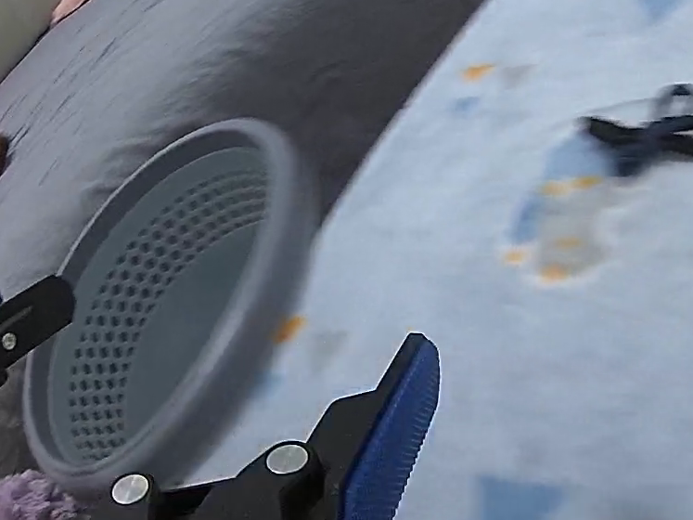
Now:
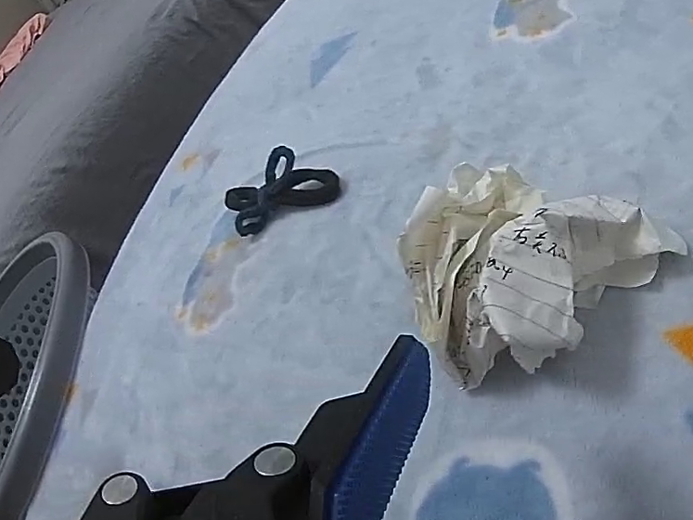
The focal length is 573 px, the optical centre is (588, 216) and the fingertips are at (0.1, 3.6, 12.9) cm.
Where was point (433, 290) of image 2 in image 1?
out of view
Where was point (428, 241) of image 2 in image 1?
out of view
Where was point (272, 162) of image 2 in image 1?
[665, 98]
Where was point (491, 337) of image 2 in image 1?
out of view
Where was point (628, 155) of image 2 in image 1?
out of view
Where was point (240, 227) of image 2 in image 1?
[616, 165]
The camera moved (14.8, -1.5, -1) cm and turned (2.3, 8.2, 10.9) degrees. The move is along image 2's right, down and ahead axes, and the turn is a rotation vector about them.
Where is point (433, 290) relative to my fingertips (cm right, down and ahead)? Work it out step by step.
Match in image 1: out of view, so can't triangulate
Estimated depth: about 17.2 cm
Right of the camera: about -4.8 cm
Down from the camera: about 2.3 cm
From the fingertips = (right, down, depth) - fingertips = (-4.8, 2.3, 17.2) - (0.1, 3.6, 12.9) = (-4.9, -1.3, 4.3) cm
If I closed now, would that point be between the fingertips? no
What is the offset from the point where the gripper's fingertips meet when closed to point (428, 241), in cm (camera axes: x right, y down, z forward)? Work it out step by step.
Match in image 1: out of view, so can't triangulate
Estimated depth: about 17.5 cm
Right of the camera = (x - centre x) * depth / focal length = (428 - 588) * 17.5 / 573 = -4.9 cm
Down from the camera = (y - centre y) * depth / focal length = (241 - 216) * 17.5 / 573 = 0.8 cm
From the fingertips = (right, down, depth) - fingertips = (-4.9, 0.8, 17.5) - (0.1, 3.6, 12.9) = (-5.0, -2.8, 4.6) cm
If I closed now, would that point be between the fingertips? no
